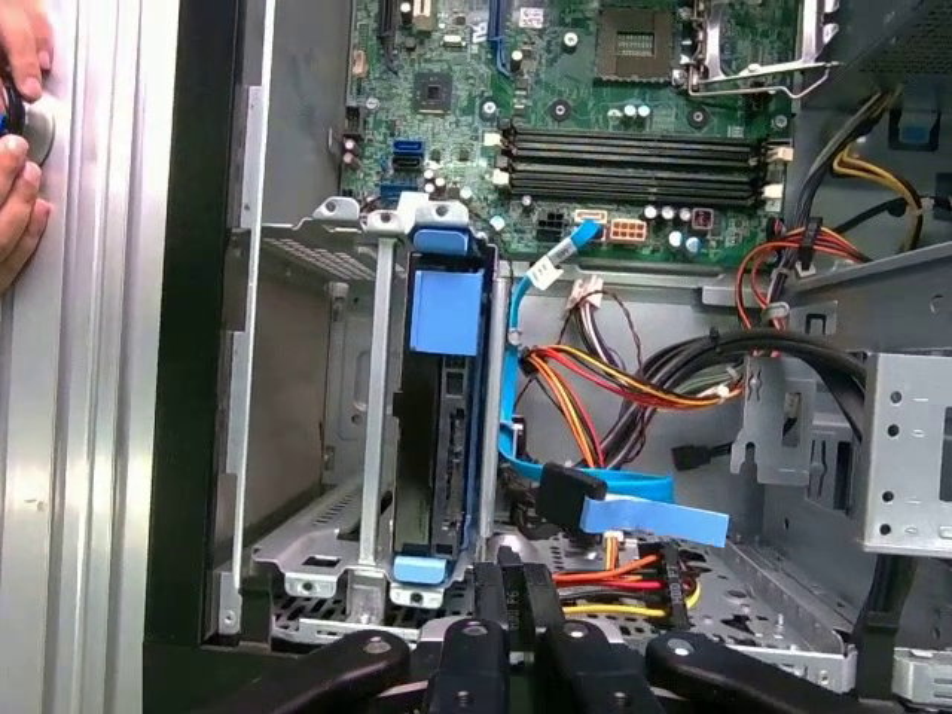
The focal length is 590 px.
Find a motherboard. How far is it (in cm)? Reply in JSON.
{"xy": [551, 115], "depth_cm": 33.0}
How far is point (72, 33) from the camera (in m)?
0.361
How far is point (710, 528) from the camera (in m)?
0.138
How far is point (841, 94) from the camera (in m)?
0.315
